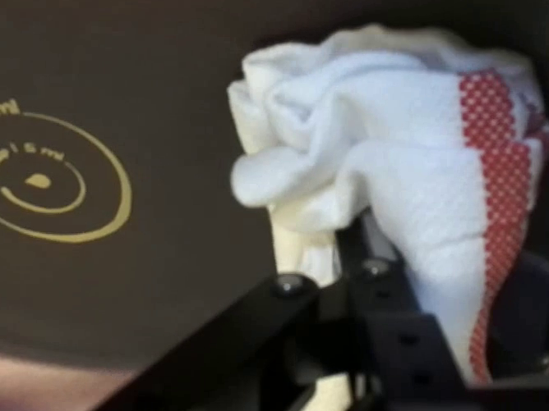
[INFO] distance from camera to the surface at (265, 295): 12 centimetres
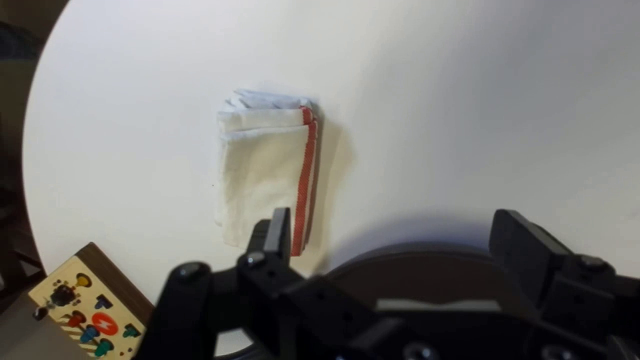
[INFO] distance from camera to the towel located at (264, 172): 35 centimetres
